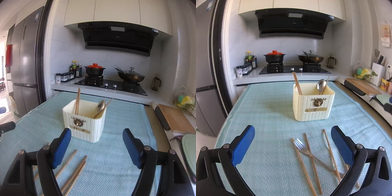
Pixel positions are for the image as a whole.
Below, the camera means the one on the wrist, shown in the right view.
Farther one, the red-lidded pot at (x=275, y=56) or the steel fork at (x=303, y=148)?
The red-lidded pot is the farther one.
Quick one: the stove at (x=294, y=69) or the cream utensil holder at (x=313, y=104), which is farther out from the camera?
The farther one is the stove.
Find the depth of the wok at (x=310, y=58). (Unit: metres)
Looks like 0.913 metres.
